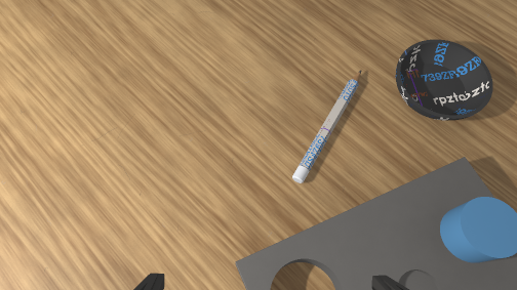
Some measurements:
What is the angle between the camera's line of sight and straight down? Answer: about 24 deg
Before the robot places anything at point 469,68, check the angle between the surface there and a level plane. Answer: about 62 deg
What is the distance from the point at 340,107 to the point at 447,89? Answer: about 0.11 meters
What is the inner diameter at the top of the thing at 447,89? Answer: about 0.08 meters
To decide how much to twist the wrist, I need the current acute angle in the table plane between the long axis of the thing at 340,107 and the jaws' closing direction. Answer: about 59 deg
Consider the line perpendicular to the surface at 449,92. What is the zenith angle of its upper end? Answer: about 0 deg
